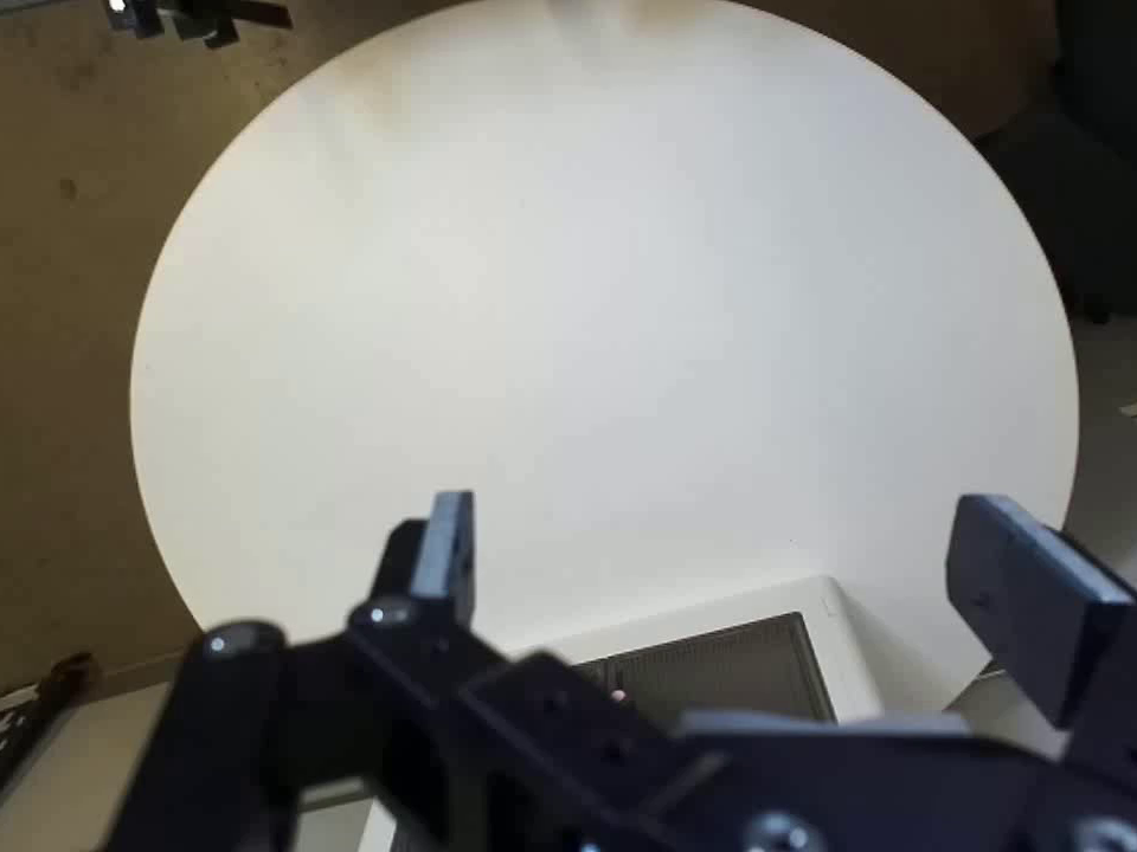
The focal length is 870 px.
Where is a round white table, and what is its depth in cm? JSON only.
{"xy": [603, 307], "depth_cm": 78.2}
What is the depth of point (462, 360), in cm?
81.2
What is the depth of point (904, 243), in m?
0.741
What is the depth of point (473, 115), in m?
0.720
